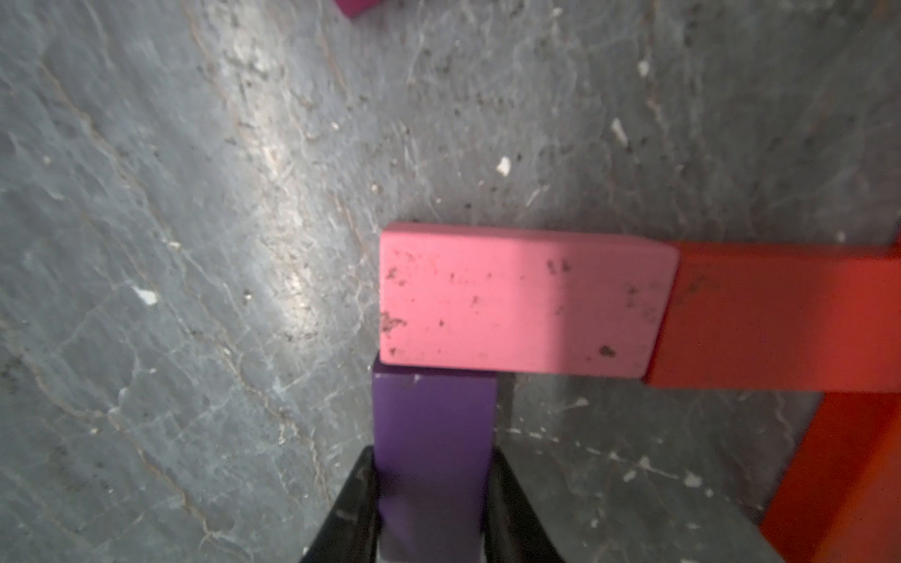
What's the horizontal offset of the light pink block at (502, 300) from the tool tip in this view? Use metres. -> 0.014 m to the right
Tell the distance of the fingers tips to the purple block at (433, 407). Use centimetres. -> Roughly 3.0 cm
